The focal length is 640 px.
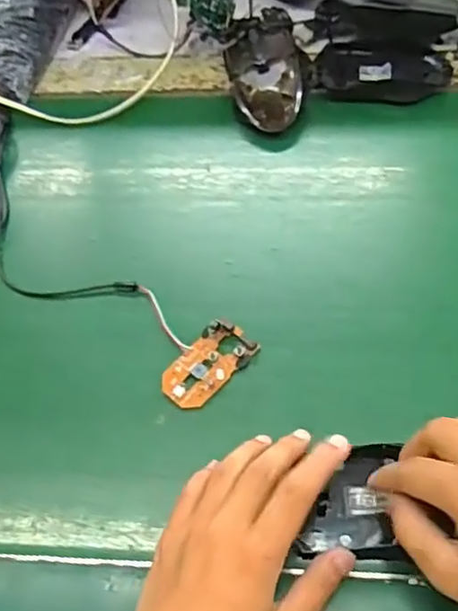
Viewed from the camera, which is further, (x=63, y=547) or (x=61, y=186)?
(x=61, y=186)

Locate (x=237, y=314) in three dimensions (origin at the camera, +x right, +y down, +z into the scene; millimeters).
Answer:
(6, 7, 471)

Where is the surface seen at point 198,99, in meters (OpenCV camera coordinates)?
(-0.028, -0.185, 0.590)

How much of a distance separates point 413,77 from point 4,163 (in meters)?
0.36

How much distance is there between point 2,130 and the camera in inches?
22.28

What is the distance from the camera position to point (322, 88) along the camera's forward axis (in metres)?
0.57

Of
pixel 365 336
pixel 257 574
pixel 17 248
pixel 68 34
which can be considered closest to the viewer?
pixel 257 574

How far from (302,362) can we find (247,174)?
0.17 metres

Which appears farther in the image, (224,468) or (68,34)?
(68,34)

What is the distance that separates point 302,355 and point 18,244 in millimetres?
238

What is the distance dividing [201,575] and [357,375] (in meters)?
0.20

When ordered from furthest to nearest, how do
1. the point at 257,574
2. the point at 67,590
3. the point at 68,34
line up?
1. the point at 68,34
2. the point at 67,590
3. the point at 257,574

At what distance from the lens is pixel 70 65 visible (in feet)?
2.03

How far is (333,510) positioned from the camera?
37.6cm

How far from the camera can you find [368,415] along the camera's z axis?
1.488 feet

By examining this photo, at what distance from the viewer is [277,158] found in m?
0.54

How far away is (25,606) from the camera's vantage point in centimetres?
35.9

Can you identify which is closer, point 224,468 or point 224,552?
point 224,552

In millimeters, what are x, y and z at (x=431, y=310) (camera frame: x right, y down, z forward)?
(146, 4, 460)

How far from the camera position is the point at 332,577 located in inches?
13.27

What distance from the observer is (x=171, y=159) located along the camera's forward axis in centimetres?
54.4

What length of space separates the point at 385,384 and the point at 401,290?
7.0cm

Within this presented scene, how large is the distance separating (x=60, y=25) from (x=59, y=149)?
0.522 ft
